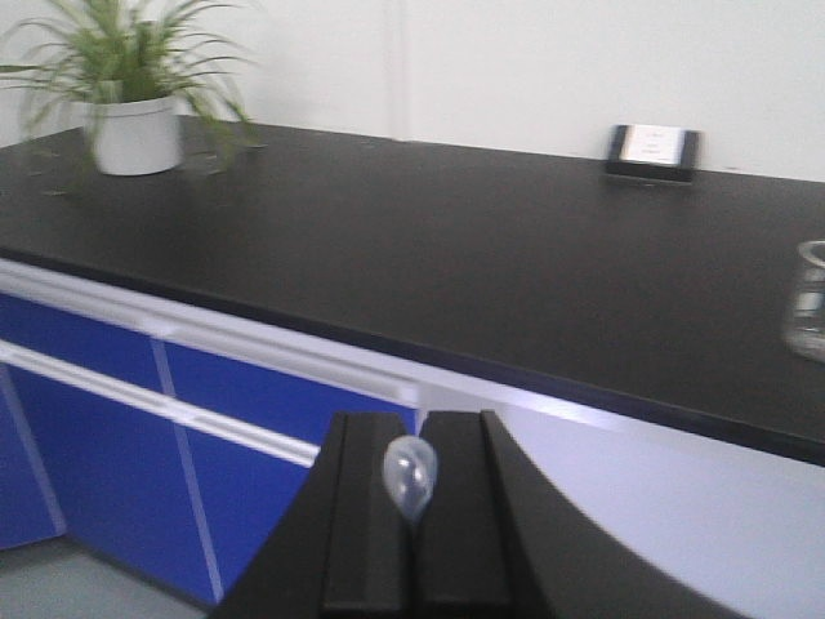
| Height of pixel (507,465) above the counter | 27.2 centimeters |
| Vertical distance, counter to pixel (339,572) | 27.6 centimeters |
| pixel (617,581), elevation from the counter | 28.1 centimeters |
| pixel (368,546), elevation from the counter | 27.5 centimeters |
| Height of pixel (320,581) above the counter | 27.7 centimeters |
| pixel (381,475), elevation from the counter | 27.2 centimeters |
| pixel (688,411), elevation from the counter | 0.0 centimeters |
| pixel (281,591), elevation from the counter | 27.9 centimeters |
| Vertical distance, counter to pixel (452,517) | 27.1 centimeters |
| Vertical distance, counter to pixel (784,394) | 0.0 centimeters |
